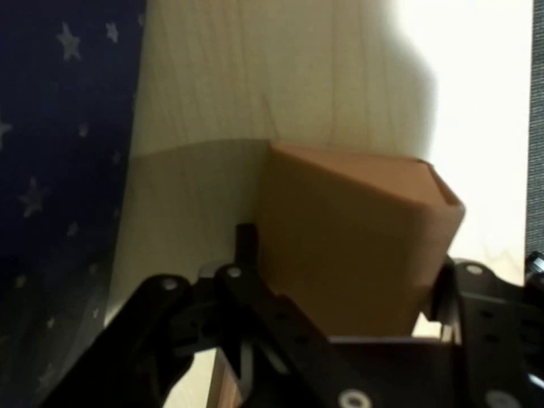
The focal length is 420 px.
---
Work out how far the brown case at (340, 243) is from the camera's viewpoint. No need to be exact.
Approx. 13 cm.
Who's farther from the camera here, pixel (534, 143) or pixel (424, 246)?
Pixel (534, 143).
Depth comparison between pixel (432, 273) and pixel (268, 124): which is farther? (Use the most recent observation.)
Pixel (268, 124).
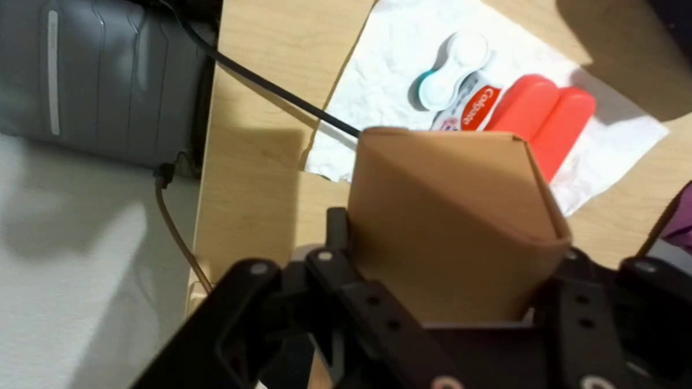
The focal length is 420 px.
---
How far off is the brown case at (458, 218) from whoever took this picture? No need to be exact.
Approx. 12 cm.
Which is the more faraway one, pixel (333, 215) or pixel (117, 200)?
Pixel (117, 200).
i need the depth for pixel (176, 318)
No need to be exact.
Approx. 77 cm.
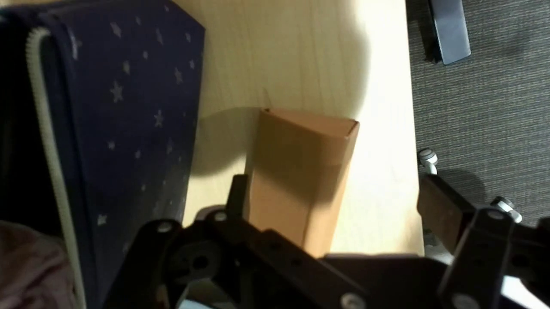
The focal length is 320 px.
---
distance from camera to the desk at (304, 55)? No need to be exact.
Approx. 22 cm.
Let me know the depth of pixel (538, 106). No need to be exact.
Approx. 103 cm.
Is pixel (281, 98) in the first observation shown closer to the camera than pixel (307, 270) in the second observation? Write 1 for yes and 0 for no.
0
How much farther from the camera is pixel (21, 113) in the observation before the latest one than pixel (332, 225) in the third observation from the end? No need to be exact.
74 cm.
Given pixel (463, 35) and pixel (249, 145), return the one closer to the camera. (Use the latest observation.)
Pixel (249, 145).
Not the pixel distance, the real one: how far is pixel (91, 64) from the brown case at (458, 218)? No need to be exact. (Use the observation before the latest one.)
Approx. 92 cm.
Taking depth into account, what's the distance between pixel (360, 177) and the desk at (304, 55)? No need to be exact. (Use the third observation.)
Approx. 10 cm.
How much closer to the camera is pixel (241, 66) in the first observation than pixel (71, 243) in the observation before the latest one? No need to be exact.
65 cm.
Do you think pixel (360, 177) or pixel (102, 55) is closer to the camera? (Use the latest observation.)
Pixel (102, 55).
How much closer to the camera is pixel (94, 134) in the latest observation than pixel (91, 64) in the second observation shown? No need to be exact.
71 cm.
